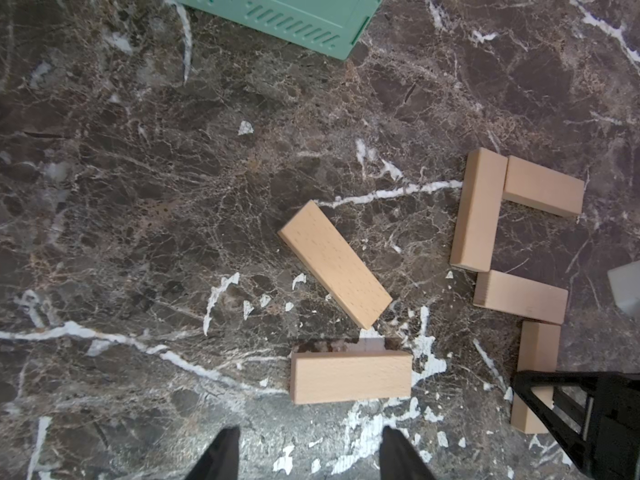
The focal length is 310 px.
Work out how much the end effector should move sideways and vertically to point at the plank @ (309,234).
Answer:
0.001 m to the left and 0.017 m up
Where does the green file organiser @ (325,25) lie vertically with respect to the gripper's line of approach, according to the wrist camera?
Answer:
0.131 m up
Please estimate how far the green file organiser @ (325,25) lies ahead of the gripper tips along its pointing axis.
Answer:
approximately 0.176 m
